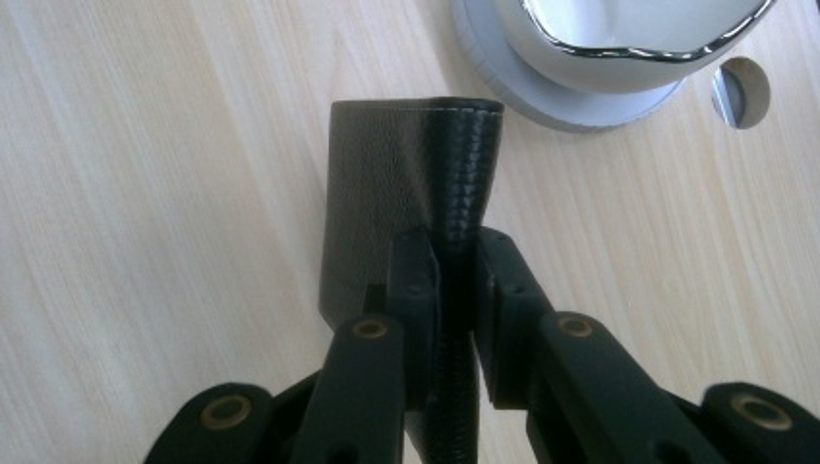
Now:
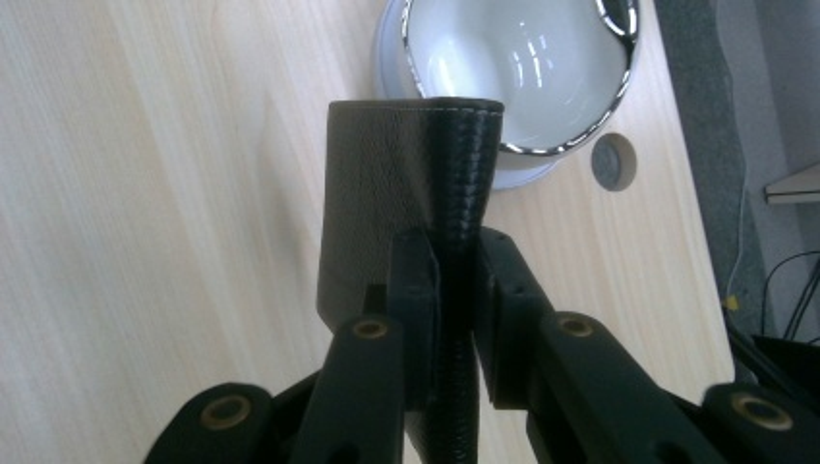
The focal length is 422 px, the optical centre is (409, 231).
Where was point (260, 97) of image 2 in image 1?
[329, 35]
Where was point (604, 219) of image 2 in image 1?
[730, 162]
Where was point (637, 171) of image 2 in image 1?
[770, 102]
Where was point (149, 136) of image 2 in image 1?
[216, 83]
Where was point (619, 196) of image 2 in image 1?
[748, 134]
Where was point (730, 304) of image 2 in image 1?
out of view
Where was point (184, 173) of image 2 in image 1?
[253, 122]
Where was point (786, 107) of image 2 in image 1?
out of view
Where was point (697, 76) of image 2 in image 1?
hidden
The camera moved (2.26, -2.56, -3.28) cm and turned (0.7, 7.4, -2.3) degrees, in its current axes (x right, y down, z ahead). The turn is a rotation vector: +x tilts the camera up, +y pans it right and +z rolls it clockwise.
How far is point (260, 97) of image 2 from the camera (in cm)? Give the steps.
Same point in image 1: (329, 35)
Lens distortion: small
With the camera's turn undone = (329, 35) rotated by (-0.7, -7.4, 2.3) degrees = (280, 31)
Parallax in y = 31 − 97 = -66 px
Pixels from centre = 31 − 231 = -200 px
Depth = (focal length × move down − pixels from centre × move ahead) ÷ parallax = (422 × (-2.56) − (-200) × (-3.28)) ÷ (-66) = (-1080.32 − 656) ÷ (-66) = -1736.32 ÷ (-66) = 26.3 cm
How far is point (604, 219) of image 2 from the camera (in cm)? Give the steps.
Same point in image 1: (730, 162)
Lens distortion: small
With the camera's turn undone = (730, 162) rotated by (-0.7, -7.4, 2.3) degrees = (653, 184)
Parallax in x = 653 − 604 = 49 px
Pixels from centre = 653 − 409 = 244 px
Depth = (focal length × move right − pixels from centre × move ahead) ÷ parallax = (422 × 2.26 − 244 × (-3.28)) ÷ 49 = (953.72 − (-800.32)) ÷ 49 = 1754.04 ÷ 49 = 35.8 cm
